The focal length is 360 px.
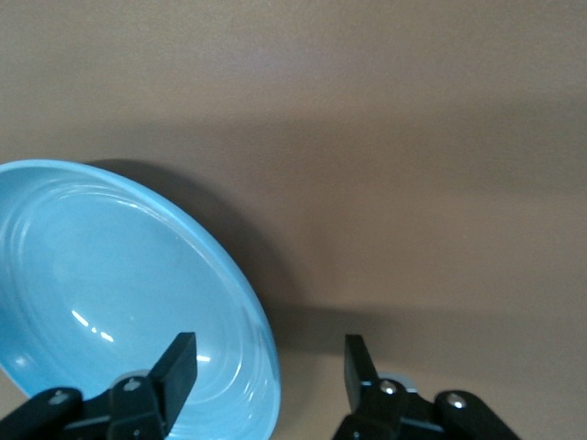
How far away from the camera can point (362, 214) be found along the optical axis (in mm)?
146

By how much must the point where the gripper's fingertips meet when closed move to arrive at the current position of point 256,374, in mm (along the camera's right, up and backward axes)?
(-10, -21, -22)

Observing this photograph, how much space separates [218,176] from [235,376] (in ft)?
0.37

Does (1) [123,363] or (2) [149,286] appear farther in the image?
(1) [123,363]

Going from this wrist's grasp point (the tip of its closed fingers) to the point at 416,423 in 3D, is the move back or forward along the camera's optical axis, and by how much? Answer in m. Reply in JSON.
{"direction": "back", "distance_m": 0.062}

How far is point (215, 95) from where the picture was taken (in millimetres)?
144

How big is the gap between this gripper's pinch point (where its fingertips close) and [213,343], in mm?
44

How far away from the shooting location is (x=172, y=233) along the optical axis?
17.0 centimetres

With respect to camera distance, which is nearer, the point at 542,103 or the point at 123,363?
the point at 542,103

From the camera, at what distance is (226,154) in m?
0.15

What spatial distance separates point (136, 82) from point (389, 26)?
105 millimetres

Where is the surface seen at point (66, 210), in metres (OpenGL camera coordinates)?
(-0.120, 0.006, -0.185)

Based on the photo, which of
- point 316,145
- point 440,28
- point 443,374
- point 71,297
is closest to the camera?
point 440,28

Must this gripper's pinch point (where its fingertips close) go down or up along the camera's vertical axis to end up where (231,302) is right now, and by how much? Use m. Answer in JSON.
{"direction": "up", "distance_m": 0.020}

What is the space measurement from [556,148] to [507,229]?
0.106 feet

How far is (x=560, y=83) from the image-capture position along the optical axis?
111 millimetres

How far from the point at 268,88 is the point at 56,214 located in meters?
0.14

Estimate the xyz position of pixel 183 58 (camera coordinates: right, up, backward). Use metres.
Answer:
(-0.045, 0.066, -0.141)

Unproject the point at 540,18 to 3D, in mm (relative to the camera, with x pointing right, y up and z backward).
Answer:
(74, 61, -106)

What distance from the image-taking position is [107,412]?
10.5cm

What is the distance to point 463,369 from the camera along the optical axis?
162 mm

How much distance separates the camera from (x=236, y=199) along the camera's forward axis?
0.524ft

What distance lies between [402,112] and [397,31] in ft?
0.09

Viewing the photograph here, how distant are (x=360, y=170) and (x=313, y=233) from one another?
0.114ft

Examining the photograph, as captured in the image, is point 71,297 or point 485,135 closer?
point 485,135

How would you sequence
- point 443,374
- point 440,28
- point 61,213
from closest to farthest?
1. point 440,28
2. point 443,374
3. point 61,213

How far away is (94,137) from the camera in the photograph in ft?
0.55
